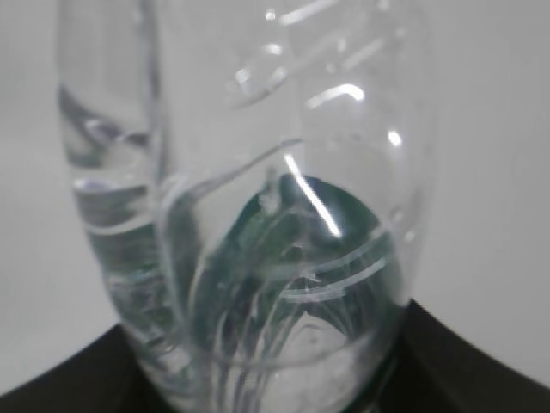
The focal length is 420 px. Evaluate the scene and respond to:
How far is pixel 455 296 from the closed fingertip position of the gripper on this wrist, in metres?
0.354

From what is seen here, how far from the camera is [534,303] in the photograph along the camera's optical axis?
0.412 metres

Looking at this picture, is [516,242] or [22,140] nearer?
[22,140]

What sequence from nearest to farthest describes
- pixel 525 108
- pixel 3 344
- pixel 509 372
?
pixel 509 372 → pixel 3 344 → pixel 525 108

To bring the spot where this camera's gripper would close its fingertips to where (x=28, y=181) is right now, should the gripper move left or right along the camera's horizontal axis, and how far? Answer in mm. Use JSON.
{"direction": "left", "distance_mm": 152}

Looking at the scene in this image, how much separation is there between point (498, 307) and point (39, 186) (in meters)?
0.412

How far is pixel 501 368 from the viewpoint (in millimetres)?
70

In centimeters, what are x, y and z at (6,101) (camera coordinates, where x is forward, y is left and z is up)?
(24.6, 15.6, 5.1)

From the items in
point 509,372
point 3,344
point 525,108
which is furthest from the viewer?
point 525,108

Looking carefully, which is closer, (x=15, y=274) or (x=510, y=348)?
(x=15, y=274)

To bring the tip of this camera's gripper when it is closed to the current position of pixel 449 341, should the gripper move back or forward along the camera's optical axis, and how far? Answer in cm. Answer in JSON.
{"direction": "back", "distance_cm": 4.2}

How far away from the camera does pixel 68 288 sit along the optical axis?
29.8 centimetres

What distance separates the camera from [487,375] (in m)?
0.067

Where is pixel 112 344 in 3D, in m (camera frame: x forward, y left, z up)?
(0.078, 0.030, -0.028)

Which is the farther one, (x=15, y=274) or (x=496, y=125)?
(x=496, y=125)

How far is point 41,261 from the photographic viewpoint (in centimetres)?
27.3

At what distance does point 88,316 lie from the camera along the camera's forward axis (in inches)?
12.58

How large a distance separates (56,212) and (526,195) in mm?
403

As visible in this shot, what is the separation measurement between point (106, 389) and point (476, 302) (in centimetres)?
42.4

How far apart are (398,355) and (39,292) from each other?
262 mm

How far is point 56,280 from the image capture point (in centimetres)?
28.6

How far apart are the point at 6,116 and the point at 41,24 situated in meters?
0.066

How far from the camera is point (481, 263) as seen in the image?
1.347ft

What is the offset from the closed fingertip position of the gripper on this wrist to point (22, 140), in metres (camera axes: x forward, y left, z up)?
(0.136, 0.152, 0.056)

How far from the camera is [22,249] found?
260mm

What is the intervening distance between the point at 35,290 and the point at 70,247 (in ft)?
0.123

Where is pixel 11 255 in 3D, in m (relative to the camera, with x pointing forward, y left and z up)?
(0.253, 0.158, -0.039)
